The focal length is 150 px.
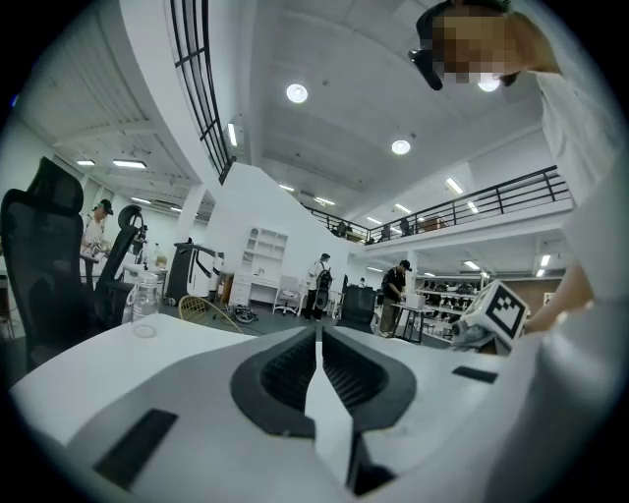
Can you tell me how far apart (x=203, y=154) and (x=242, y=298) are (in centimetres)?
307.1

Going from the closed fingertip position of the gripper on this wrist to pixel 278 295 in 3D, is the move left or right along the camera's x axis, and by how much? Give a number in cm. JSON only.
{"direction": "left", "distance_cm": 92.2}

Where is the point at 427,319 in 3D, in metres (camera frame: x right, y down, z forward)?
(3.367, 2.093, 3.661)

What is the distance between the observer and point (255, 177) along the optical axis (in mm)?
3855

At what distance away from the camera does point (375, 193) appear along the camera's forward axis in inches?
264.51

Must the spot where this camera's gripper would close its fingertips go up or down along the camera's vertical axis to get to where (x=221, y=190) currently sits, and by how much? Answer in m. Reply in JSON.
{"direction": "up", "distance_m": 1.757}

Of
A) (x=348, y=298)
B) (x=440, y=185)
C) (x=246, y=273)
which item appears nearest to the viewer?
(x=348, y=298)

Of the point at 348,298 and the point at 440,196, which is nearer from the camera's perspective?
the point at 348,298

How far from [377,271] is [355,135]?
22.436 feet

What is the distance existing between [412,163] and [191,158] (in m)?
6.728

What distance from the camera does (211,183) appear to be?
289.9 centimetres

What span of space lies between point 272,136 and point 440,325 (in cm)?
899.1

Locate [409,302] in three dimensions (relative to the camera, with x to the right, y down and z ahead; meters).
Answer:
(1.909, 1.048, 2.672)

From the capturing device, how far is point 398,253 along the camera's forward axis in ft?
16.540

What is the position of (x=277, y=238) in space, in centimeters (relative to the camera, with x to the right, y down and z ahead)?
(-101.6, -34.4, 376.6)

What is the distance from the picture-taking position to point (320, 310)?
11.361 ft

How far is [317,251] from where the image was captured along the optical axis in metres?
4.292

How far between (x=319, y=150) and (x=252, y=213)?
4.148 meters

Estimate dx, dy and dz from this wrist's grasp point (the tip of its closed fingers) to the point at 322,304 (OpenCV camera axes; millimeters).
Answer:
(141, 1217, 3327)

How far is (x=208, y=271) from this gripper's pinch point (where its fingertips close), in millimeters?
2986

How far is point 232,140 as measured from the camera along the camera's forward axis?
5003mm

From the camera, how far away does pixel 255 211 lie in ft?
12.135

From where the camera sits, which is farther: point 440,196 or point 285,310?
point 440,196

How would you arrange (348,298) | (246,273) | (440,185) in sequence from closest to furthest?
(348,298) < (246,273) < (440,185)

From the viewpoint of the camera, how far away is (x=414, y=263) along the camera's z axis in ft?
13.872

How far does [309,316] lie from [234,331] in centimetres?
187.6

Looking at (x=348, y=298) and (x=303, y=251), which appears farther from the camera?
(x=303, y=251)
